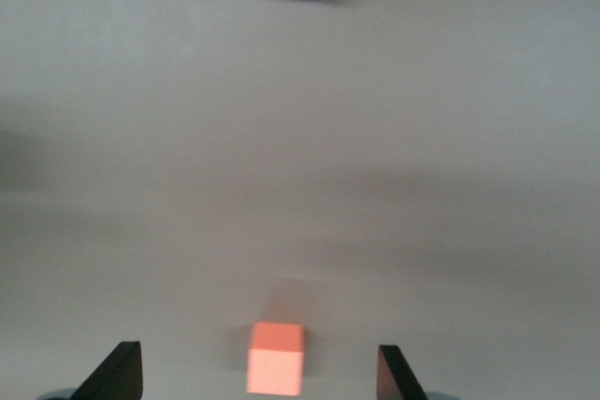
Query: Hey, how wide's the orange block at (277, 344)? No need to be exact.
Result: 64 mm
